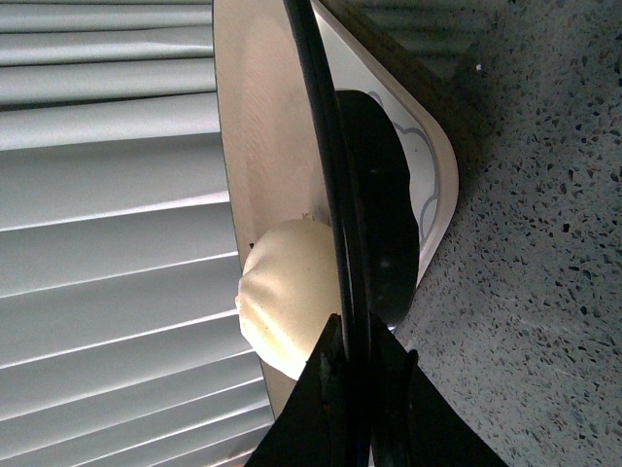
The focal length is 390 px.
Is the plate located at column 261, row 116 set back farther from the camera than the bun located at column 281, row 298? yes
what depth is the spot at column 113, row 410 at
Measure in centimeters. 82.0 cm
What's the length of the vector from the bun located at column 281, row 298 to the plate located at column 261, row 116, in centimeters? 11.9 cm
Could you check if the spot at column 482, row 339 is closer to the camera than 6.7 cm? no
